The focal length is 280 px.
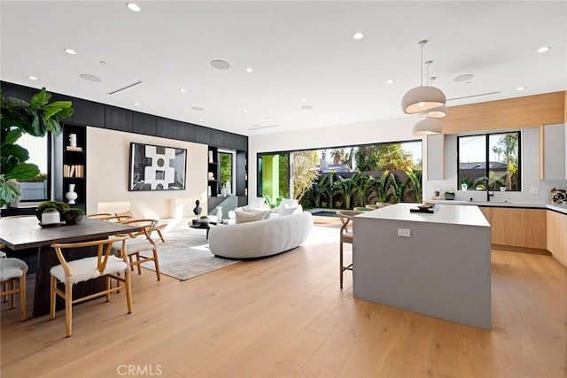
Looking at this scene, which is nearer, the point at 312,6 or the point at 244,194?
the point at 312,6

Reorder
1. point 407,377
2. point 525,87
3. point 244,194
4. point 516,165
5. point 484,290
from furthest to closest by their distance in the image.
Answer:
point 244,194
point 516,165
point 525,87
point 484,290
point 407,377

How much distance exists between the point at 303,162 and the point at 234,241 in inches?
242

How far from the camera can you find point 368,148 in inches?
410

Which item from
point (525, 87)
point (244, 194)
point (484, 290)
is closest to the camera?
point (484, 290)

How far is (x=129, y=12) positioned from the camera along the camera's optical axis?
106 inches

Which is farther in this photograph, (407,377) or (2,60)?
(2,60)

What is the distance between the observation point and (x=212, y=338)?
2271 mm

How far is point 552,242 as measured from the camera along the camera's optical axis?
4.41 metres

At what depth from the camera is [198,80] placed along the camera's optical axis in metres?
4.43

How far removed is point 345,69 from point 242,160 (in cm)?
581

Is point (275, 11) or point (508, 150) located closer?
point (275, 11)

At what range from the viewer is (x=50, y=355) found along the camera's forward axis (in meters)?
2.05

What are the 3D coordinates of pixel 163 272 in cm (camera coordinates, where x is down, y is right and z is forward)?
(116, -167, 390)

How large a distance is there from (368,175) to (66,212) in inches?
341

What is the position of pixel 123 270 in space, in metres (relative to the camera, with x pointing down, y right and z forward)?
(0.78, -1.54, 2.71)

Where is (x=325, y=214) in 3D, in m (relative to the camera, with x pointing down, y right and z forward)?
(0.93, 1.52, 10.18)

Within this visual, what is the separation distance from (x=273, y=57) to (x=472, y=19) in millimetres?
2168

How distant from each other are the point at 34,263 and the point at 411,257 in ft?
17.4

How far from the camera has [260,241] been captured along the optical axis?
4.41 meters

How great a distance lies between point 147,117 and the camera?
6.54 metres

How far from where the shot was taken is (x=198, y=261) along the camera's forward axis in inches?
173

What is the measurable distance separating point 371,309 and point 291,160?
6.48 m
